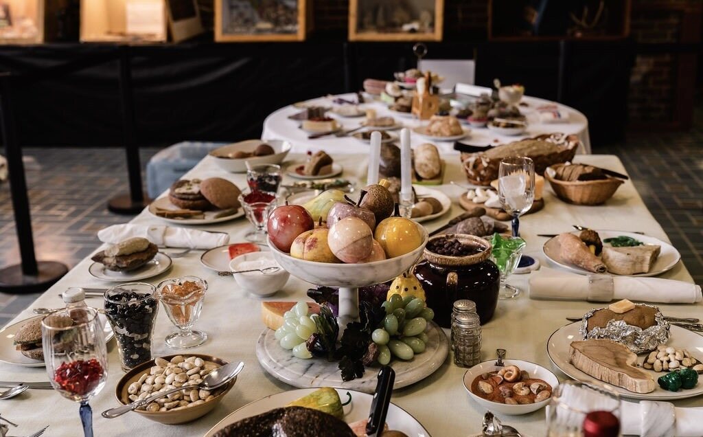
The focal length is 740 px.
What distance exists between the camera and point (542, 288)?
1.55 m

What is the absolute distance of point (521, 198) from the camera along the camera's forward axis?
1710 mm

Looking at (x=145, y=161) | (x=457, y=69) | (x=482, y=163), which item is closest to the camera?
(x=482, y=163)

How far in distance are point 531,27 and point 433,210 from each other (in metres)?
4.36

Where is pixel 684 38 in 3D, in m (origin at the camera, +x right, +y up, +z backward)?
(2.79, 1.50, -6.18)

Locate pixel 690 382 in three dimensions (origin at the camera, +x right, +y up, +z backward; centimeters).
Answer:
(54, -26, -118)

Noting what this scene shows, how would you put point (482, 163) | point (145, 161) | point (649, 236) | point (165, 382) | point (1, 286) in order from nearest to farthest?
point (165, 382) < point (649, 236) < point (482, 163) < point (1, 286) < point (145, 161)

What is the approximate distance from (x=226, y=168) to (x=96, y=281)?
929mm

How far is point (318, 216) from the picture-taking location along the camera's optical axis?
1.36 m

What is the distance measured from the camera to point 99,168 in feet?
18.5

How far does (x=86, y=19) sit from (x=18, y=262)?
116 inches

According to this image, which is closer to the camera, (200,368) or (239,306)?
(200,368)

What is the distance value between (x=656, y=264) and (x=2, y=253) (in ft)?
11.1

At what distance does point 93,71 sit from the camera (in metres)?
6.10

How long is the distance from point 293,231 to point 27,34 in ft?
18.7

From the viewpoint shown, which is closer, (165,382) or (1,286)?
(165,382)

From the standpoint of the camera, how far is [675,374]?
1.20 meters

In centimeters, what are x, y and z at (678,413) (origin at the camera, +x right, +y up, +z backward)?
(48, -29, -109)

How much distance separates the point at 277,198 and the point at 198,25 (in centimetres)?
487

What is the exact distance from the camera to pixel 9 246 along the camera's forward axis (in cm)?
404

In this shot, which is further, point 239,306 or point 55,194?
point 55,194

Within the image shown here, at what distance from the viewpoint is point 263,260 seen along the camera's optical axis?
168 cm

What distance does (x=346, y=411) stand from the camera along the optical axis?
1142 mm
